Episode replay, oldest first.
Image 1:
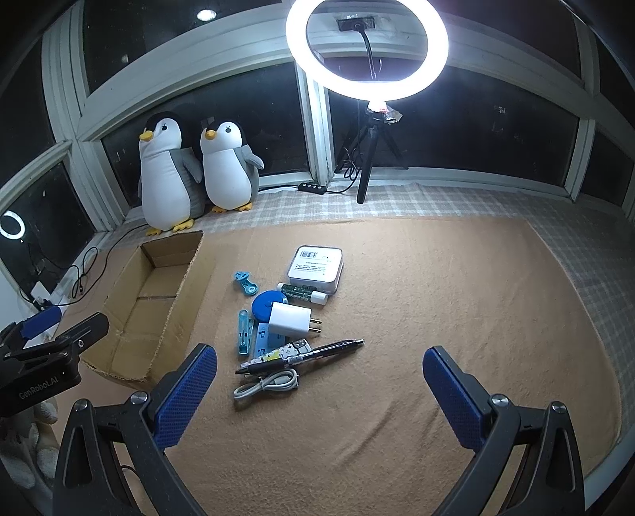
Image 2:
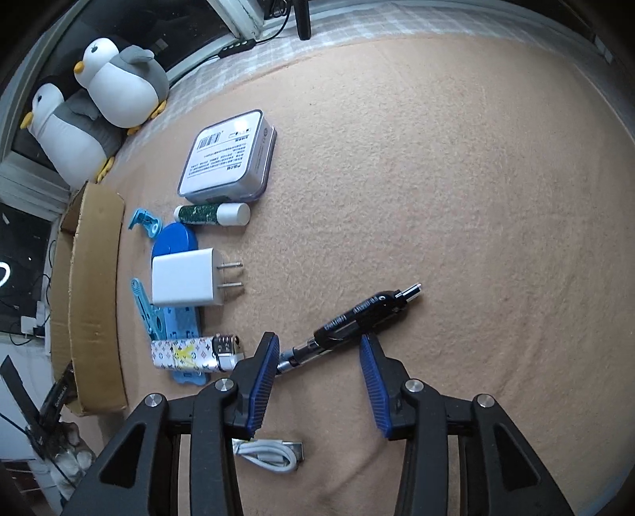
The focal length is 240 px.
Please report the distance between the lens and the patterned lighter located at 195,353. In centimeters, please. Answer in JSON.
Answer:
{"answer_cm": 13.9}
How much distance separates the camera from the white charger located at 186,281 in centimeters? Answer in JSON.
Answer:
{"answer_cm": 13.5}
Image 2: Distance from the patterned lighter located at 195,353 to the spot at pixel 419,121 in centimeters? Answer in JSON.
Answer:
{"answer_cm": 21.7}
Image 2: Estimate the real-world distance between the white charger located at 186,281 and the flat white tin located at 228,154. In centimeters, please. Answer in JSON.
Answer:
{"answer_cm": 9.0}
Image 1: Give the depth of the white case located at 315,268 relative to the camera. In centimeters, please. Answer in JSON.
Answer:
{"answer_cm": 33.7}
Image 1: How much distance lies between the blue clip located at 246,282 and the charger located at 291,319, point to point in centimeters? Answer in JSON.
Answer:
{"answer_cm": 11.9}
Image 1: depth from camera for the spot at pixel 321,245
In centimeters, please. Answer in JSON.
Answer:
{"answer_cm": 40.5}
